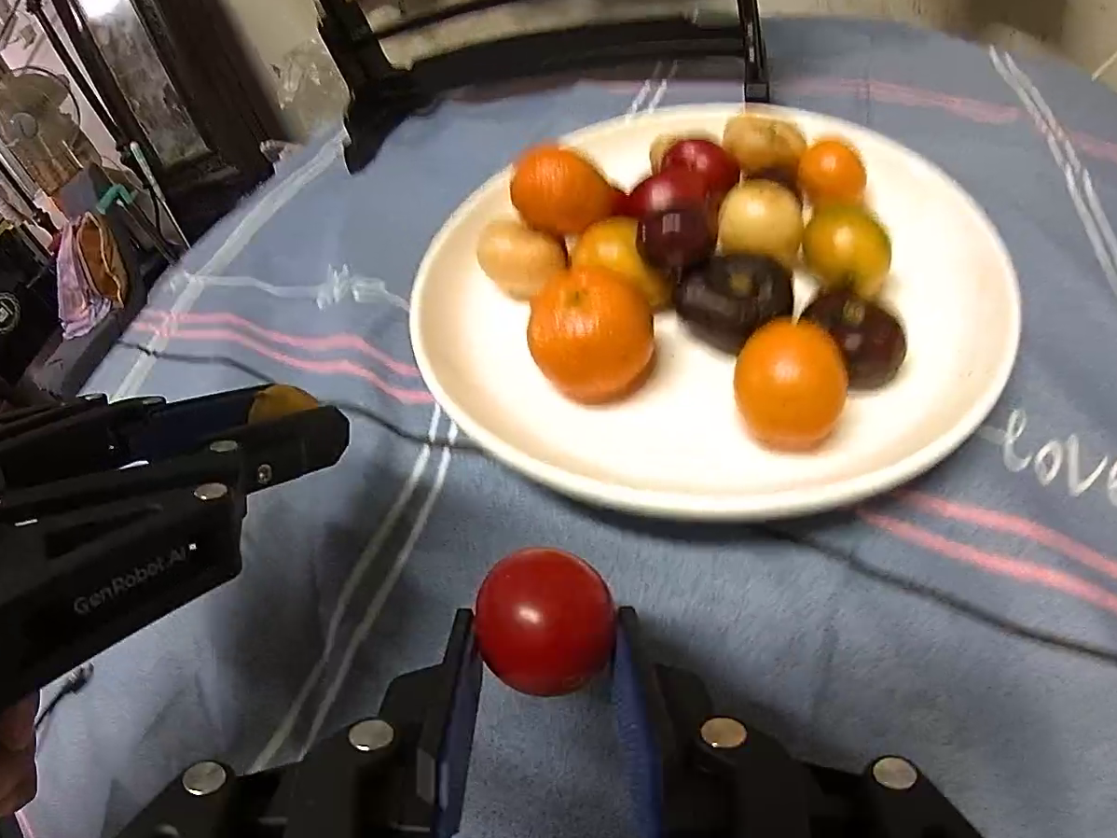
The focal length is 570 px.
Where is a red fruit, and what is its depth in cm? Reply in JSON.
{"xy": [544, 633], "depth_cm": 10.6}
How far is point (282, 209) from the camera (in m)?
0.42
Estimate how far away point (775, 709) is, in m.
0.15
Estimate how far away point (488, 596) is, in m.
0.11
